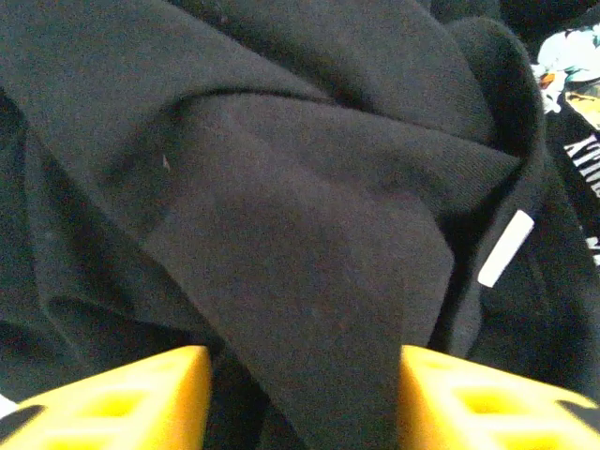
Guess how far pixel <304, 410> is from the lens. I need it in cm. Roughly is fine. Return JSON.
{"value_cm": 8}
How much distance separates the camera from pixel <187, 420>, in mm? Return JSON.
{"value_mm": 76}
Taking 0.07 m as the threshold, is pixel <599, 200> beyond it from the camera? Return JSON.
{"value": true}
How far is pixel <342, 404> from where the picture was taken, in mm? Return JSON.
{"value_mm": 76}
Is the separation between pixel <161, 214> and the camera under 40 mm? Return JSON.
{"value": false}
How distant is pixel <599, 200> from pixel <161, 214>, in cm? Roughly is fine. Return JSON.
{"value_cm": 17}
